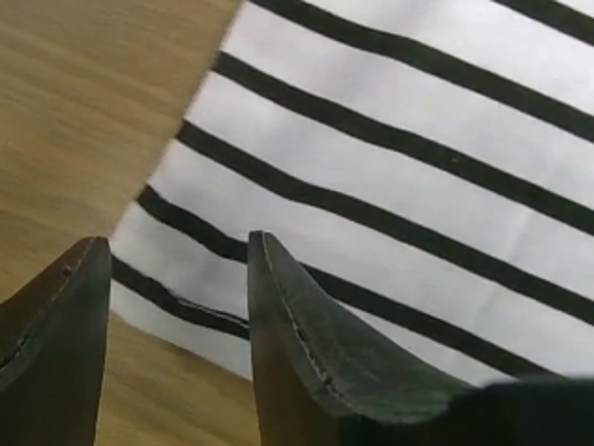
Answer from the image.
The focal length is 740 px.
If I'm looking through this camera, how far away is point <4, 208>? About 18.5 centimetres.
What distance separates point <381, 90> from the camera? About 17.2 centimetres.
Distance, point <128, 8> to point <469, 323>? About 11.0 centimetres.
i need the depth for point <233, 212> About 18.1 centimetres.
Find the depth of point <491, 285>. About 18.0 centimetres.
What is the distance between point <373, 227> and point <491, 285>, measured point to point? About 3.0 centimetres.
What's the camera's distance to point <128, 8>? About 17.2 centimetres.
